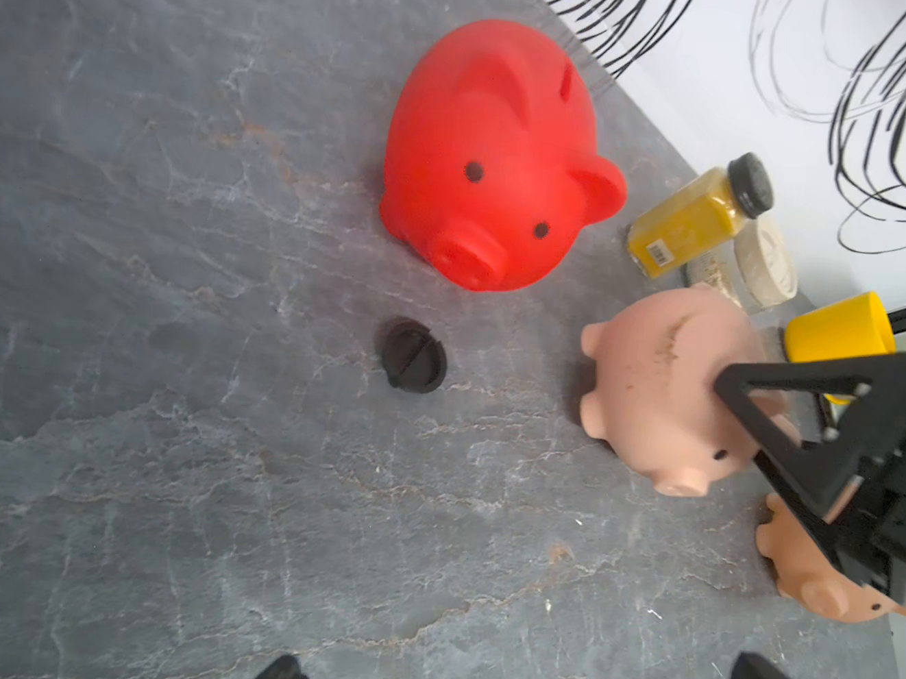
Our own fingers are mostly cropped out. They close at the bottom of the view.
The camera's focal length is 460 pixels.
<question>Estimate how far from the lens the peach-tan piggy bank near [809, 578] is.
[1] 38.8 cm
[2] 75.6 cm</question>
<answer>1</answer>
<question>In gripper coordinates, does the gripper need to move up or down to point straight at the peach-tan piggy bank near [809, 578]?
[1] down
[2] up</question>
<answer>1</answer>
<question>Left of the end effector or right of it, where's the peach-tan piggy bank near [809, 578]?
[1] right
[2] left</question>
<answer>1</answer>
